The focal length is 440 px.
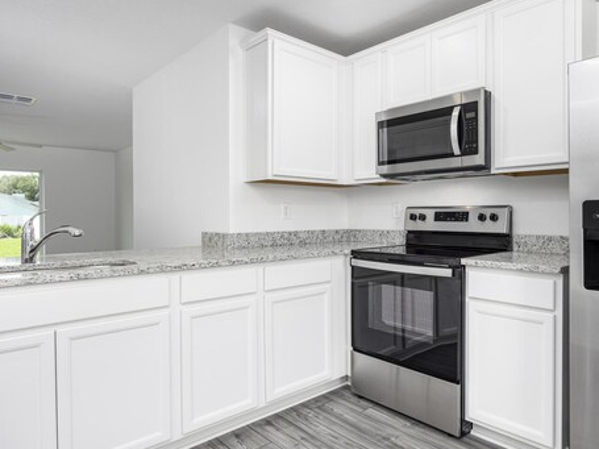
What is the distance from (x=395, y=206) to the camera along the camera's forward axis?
3175mm

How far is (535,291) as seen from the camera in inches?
71.6

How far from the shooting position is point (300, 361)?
257 cm

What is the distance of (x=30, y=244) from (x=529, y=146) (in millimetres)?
2512

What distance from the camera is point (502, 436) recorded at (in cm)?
204

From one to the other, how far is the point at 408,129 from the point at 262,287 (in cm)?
125

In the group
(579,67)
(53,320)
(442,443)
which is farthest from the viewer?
(442,443)

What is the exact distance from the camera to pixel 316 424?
7.86 ft

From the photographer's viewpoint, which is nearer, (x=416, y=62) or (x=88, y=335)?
(x=88, y=335)

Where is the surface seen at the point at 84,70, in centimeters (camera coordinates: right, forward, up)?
(-183, 395, 133)

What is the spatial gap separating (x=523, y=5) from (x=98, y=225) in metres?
7.99

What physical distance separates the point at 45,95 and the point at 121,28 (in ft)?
7.32

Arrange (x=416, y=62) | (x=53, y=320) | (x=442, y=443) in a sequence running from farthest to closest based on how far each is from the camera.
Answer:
1. (x=416, y=62)
2. (x=442, y=443)
3. (x=53, y=320)

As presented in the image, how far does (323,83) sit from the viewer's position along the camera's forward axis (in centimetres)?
294

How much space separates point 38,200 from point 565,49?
8.30 metres

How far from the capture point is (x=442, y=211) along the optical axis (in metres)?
2.77

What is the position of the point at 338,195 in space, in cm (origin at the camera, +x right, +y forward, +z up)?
(33, 355, 24)

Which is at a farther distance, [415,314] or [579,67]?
[415,314]

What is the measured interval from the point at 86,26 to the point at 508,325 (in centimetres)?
316

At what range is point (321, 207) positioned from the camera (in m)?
3.44

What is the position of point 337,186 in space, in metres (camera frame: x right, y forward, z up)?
(0.29, 3.18, 0.28)

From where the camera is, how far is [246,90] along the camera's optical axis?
2.93m

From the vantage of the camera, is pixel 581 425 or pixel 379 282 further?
pixel 379 282
